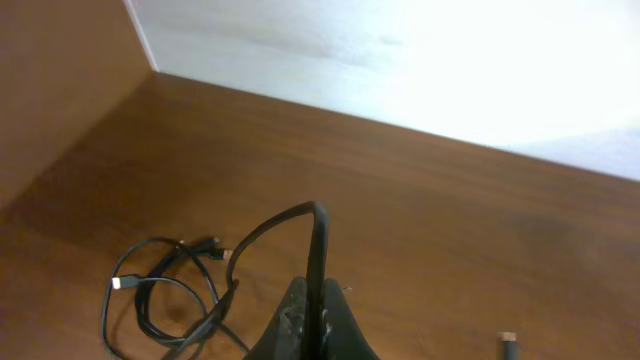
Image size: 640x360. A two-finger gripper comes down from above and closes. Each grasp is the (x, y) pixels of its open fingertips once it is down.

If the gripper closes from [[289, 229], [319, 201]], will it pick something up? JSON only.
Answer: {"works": true}

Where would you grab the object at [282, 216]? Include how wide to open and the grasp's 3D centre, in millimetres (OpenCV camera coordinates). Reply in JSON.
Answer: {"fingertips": [[267, 215], [277, 234]], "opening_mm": 39, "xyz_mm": [-76, 69, 512]}

